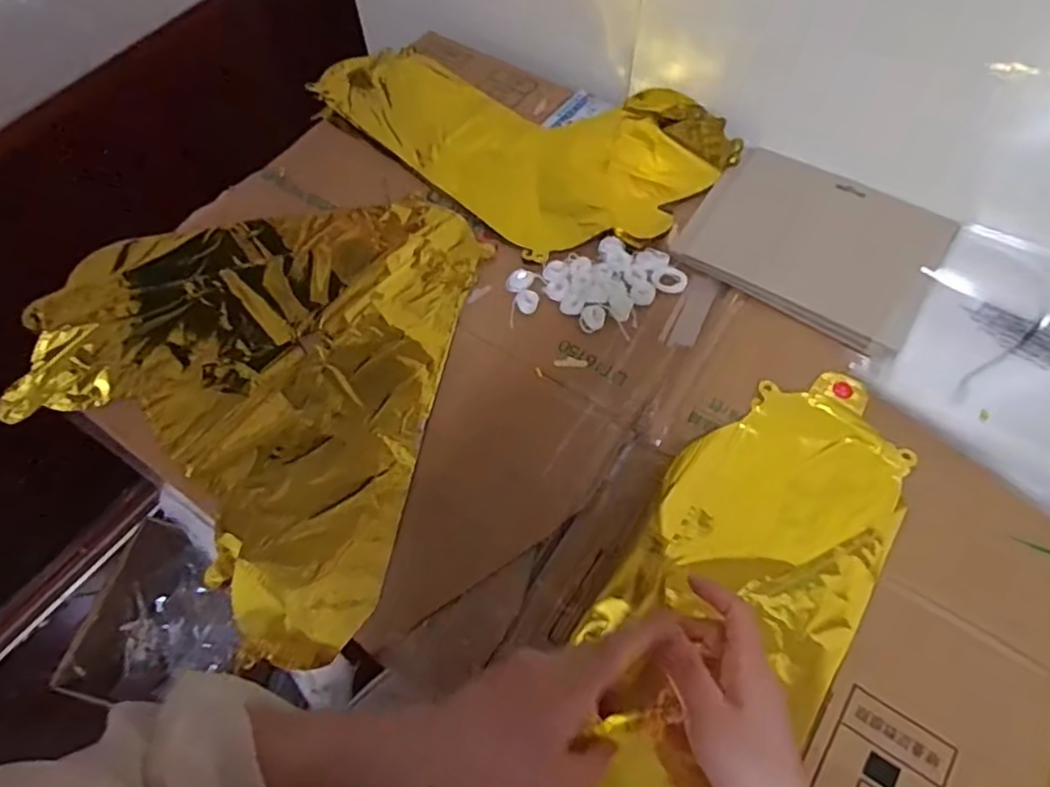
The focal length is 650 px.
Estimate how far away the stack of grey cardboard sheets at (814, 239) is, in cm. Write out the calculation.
Edge pixels: (707, 192), (923, 297)
Physical size: about 21.5 cm
Size in pixels = sqrt((923 - 707)^2 + (297 - 192)^2) = 240 px
Depth = focal length * physical size / size in pixels = 650 * 21.5 / 240 = 58.2 cm
